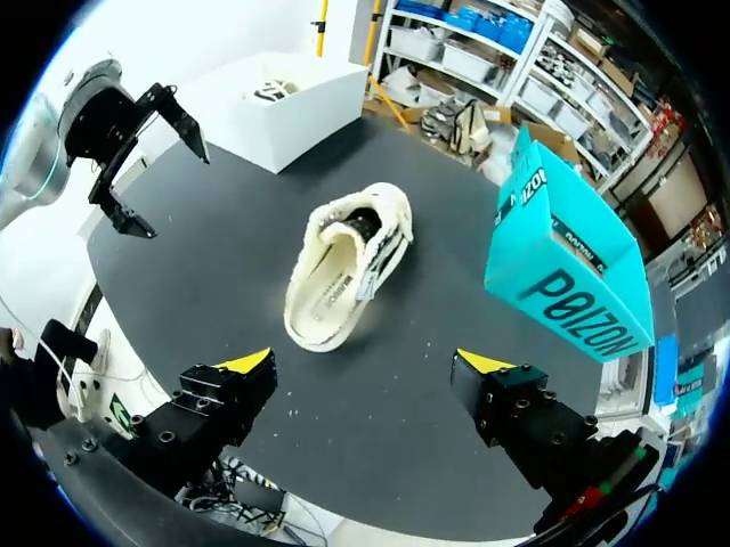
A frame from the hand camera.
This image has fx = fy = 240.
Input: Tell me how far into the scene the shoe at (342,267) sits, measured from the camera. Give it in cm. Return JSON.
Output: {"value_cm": 29.7}
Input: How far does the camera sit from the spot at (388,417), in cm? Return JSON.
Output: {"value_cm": 25.3}
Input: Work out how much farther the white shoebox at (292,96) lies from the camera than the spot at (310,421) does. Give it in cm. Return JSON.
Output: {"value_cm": 5.6}
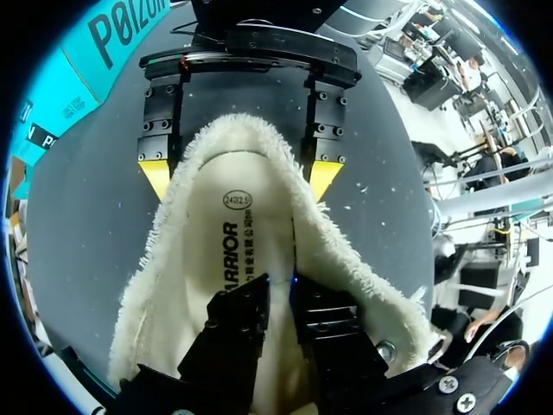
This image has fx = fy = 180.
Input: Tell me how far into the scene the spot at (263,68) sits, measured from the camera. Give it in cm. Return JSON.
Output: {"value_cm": 9.2}
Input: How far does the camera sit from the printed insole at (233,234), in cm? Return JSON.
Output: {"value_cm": 10.7}
